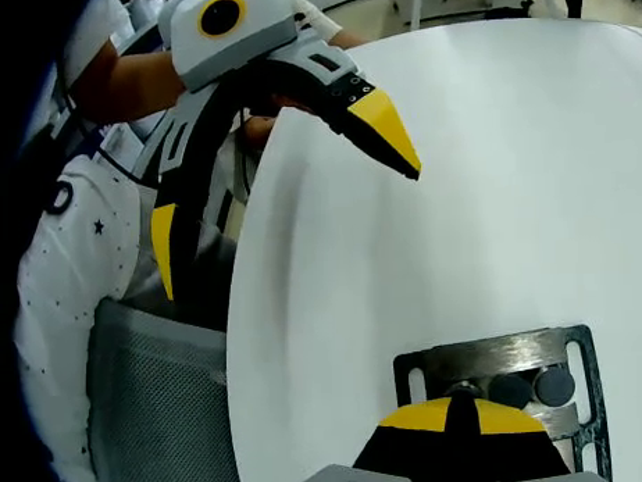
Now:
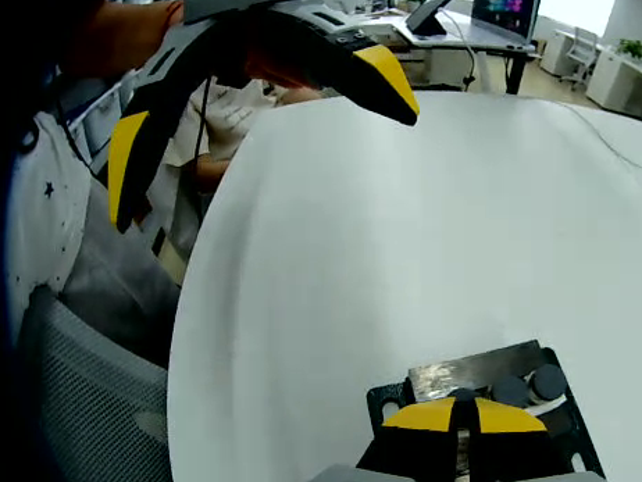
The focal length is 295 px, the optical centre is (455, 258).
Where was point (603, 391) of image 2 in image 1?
[639, 383]
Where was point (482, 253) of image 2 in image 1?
[530, 216]
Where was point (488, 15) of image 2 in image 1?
out of view
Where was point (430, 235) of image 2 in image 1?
[474, 196]
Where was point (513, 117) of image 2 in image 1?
[574, 47]
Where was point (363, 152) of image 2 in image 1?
[407, 103]
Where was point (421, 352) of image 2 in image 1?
[456, 327]
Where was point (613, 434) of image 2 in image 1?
[637, 430]
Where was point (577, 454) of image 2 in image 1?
[591, 445]
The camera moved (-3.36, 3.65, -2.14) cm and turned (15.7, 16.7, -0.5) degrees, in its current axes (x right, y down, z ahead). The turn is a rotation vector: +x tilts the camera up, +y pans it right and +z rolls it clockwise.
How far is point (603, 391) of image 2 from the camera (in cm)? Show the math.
In image 1: (639, 383)
Lens distortion: too large to triangulate
Depth ≈ 19.4 cm
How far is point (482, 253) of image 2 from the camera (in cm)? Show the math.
In image 1: (530, 216)
Lens distortion: small
Without the rotation = (530, 216) rotated by (-15.7, -16.7, 0.5) degrees = (442, 298)
Disparity in y = 298 − 253 = 45 px
Pixels from centre = 298 − 258 = 40 px
Depth = (focal length × move down − pixels from centre × move ahead) / disparity = (295 × 3.65 − 40 × (-2.14)) / 45 = (1076.75 − (-85.6)) / 45 = 1162.35 / 45 = 25.8 cm
